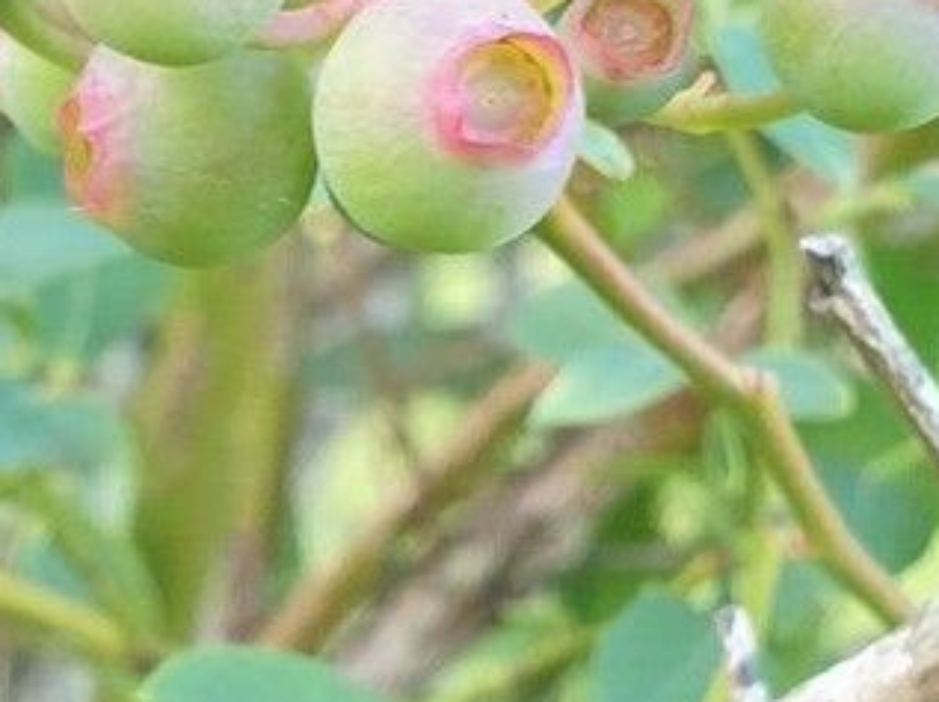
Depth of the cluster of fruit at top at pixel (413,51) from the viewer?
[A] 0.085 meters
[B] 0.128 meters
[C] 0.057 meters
B
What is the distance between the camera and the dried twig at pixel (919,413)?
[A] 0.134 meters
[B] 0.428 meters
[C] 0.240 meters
A
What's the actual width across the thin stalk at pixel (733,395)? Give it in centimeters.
0.2 centimeters
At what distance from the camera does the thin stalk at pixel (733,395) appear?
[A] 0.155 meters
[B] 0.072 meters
A
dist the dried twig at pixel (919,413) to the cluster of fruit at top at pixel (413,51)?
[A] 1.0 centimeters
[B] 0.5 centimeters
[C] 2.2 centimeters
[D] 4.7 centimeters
C
